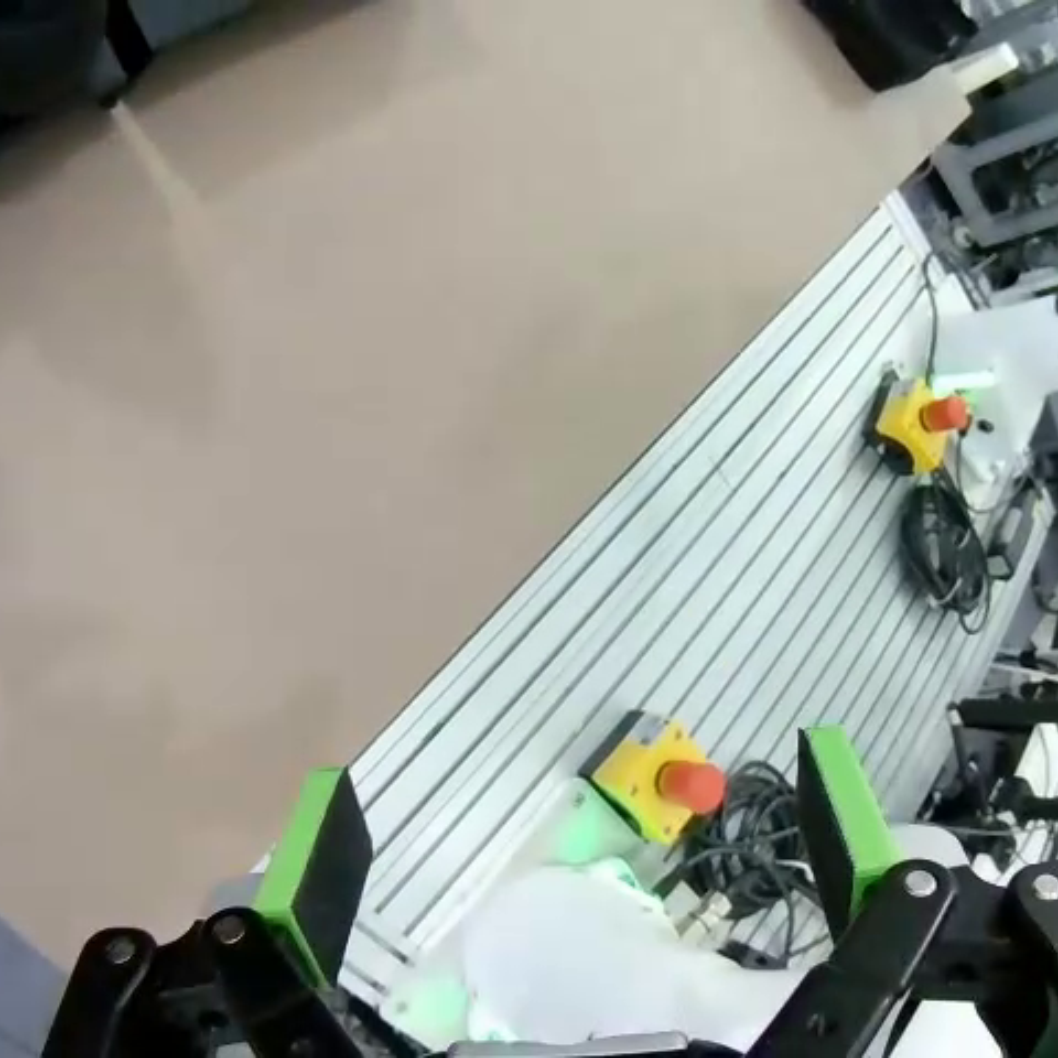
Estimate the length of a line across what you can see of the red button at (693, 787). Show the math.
Actual size ≈ 4.9 cm
Endpoints: (657, 784), (723, 790)
Size in the image = √((723 - 657)² + (790 - 784)²) = 66 px
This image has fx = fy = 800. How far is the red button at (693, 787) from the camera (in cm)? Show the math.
Depth = focal length · actual size / size in the image = 800 · 4.9 / 66 = 59.4 cm
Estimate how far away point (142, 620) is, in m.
0.338
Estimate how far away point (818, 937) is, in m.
0.726
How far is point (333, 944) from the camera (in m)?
0.111
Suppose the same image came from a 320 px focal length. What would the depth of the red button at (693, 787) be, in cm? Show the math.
Depth = focal length · actual size / size in the image = 320 · 4.9 / 66 = 23.8 cm
